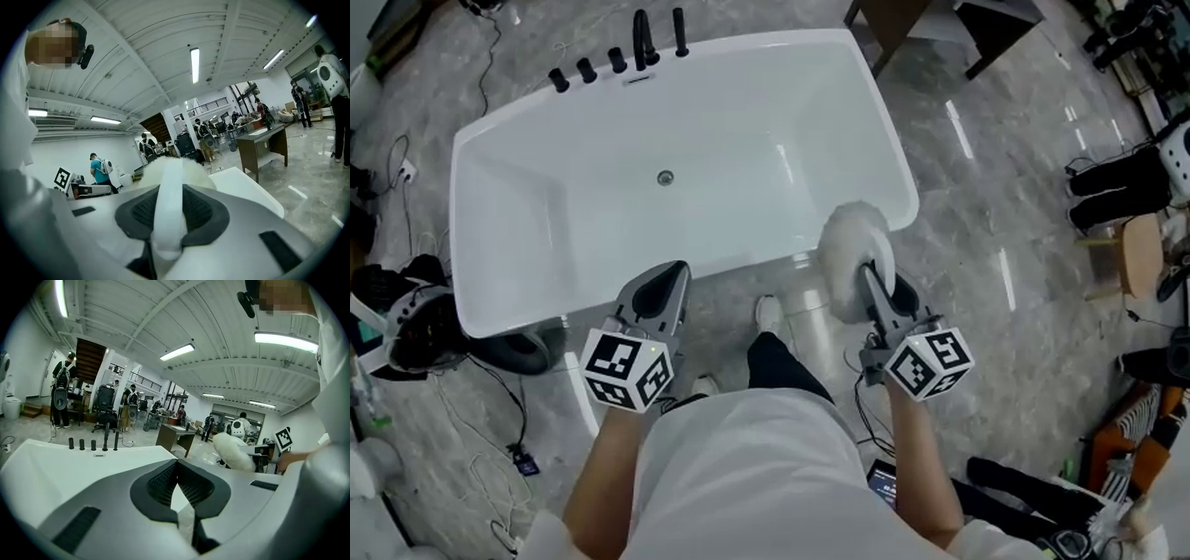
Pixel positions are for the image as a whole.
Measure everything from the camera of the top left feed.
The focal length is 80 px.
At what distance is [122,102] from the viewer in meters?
2.154

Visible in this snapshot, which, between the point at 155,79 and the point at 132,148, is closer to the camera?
the point at 155,79

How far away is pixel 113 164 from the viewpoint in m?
3.019

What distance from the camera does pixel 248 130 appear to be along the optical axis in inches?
100.36

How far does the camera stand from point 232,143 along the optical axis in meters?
2.573

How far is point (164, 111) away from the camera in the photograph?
3725mm

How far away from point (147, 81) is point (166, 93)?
38.51 inches

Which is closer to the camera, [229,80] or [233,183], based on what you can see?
[233,183]

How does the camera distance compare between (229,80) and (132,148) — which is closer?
(229,80)

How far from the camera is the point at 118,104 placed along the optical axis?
6.969 feet

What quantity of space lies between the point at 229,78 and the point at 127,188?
607.8 cm

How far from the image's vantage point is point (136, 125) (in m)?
3.883

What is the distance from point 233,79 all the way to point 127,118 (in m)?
4.585

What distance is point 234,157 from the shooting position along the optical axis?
2.119m

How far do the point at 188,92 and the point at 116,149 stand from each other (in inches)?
158.12

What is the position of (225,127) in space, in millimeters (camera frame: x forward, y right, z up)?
(4013, 2630, 883)

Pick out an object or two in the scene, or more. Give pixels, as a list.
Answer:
- fluff (184,163)

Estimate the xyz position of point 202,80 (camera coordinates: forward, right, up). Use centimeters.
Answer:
(244.5, 94.9, 225.9)
